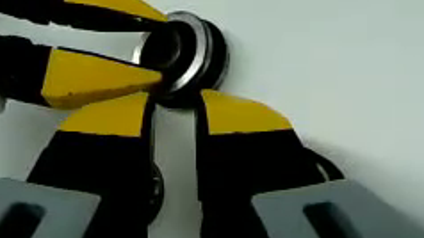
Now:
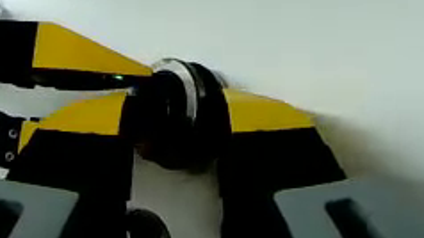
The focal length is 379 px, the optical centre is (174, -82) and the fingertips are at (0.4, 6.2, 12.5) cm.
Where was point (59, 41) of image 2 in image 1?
out of view
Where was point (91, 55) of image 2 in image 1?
out of view
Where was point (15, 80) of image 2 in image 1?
[32, 17]
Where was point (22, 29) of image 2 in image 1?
out of view
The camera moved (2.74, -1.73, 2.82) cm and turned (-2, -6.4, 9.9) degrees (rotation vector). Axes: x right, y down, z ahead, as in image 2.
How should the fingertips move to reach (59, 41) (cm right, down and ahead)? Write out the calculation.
In image 1: out of view, so can't triangulate
Estimated depth: about 13.2 cm
Right of the camera: about -4.3 cm
Down from the camera: about 4.6 cm
Offset = (right, down, depth) - fingertips = (-4.3, 4.6, 13.2) - (0.4, 6.2, 12.5) = (-4.7, -1.6, 0.7) cm
Would the fingertips close on that exact spot? maybe
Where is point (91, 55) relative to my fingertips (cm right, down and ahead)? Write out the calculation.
In image 1: out of view, so can't triangulate
Estimated depth: about 13.1 cm
Right of the camera: about -3.1 cm
Down from the camera: about 5.1 cm
Offset = (right, down, depth) - fingertips = (-3.1, 5.1, 13.1) - (0.4, 6.2, 12.5) = (-3.5, -1.1, 0.6) cm
Would the fingertips close on that exact spot? maybe
